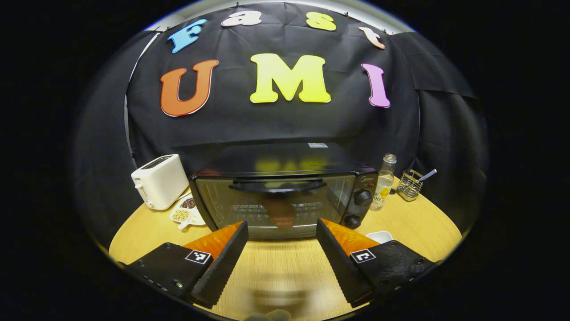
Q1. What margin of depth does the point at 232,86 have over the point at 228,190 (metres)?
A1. 0.255

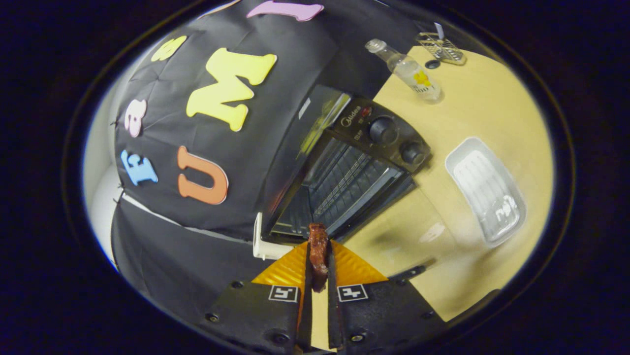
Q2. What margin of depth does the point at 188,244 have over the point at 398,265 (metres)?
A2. 0.396

